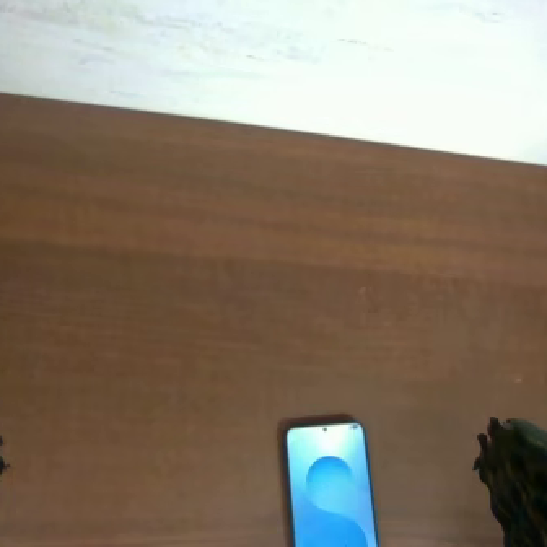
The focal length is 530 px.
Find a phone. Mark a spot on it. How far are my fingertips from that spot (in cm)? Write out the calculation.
Where the fingertips would meet: pixel (246, 441), depth ~ 9.5 cm
Phone: pixel (324, 448), depth ~ 47.1 cm
Forward = object depth - fingertip depth = 47.1 - 9.5 = 37.6 cm
Right of the fingertips ~ 6.6 cm
Down from the fingertips ~ 13.9 cm
Distance = sqrt(forward**2 + right**2 + down**2) = sqrt(37.6**2 + 6.6**2 + 13.9**2) = 40.6 cm
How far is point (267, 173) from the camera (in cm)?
55.5
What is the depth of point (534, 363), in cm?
54.9
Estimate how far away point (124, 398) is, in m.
0.461
